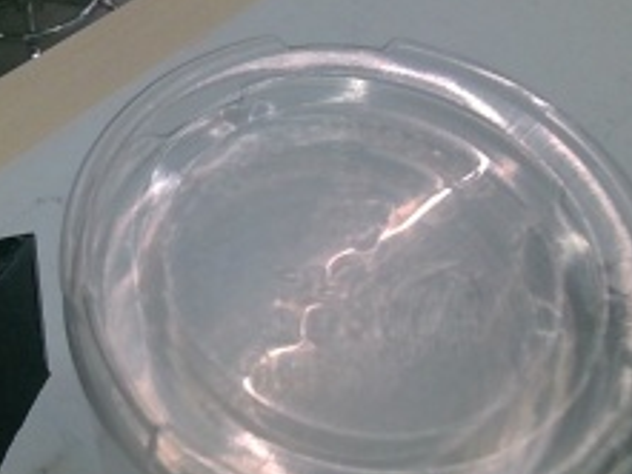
Operator: closer to camera: the surface at <1, 89> or the surface at <72, 384>?
A. the surface at <1, 89>
B. the surface at <72, 384>
Robot: B
Operator: how far away is the surface at <310, 24> from the surface at <524, 58>
A. 12.1 cm
B. 17.6 cm
C. 8.4 cm
D. 5.8 cm
Robot: A
Operator: Determine whether the surface at <524, 58> is located at a distance greater than 20 cm from the camera.
A. Yes
B. No
Robot: A
